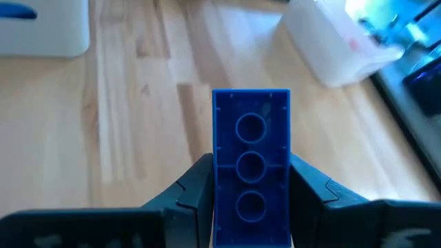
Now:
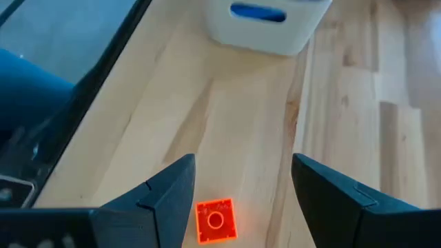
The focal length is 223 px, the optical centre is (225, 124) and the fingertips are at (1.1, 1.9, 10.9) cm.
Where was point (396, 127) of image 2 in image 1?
[193, 103]
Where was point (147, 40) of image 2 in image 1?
out of view
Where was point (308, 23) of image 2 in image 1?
[72, 19]
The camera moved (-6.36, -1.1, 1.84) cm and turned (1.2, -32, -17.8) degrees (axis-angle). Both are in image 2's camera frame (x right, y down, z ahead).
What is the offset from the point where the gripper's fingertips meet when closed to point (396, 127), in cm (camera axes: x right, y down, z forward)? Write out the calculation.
Same point in image 1: (193, 103)
Lens distortion: small
With the camera's turn undone = (193, 103) rotated by (-1.2, 32, 17.8) degrees = (330, 117)
Disparity in x = 330 − 396 = -66 px
Pixels from centre = 330 − 225 = 105 px
Depth = (focal length × move right − pixels from centre × move ahead) / disparity = (223 × (-6.36) − 105 × 1.84) / (-66) = (-1418.28 − 193.2) / (-66) = -1611.48 / (-66) = 24.4 cm
Right of the camera ≈ 18.9 cm
Down from the camera ≈ 0.3 cm
Offset = (right, down, depth) − fingertips = (18.9, 0.3, 24.4) − (1.1, 1.9, 10.9) = (17.8, -1.6, 13.5) cm
Would the fingertips close on that exact spot? no
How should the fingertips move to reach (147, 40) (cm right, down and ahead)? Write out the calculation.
Same point in image 1: out of view, so can't triangulate
Depth by eye ≈ 28.6 cm
Right of the camera = (x − centre x) × depth / focal length = (147 − 225) × 28.6 / 223 = -10.0 cm
Down from the camera = (y − centre y) × depth / focal length = (40 − 124) × 28.6 / 223 = -10.8 cm
Offset = (right, down, depth) − fingertips = (-10.0, -10.8, 28.6) − (1.1, 1.9, 10.9) = (-11.1, -12.7, 17.7) cm
Would the fingertips close on that exact spot? no
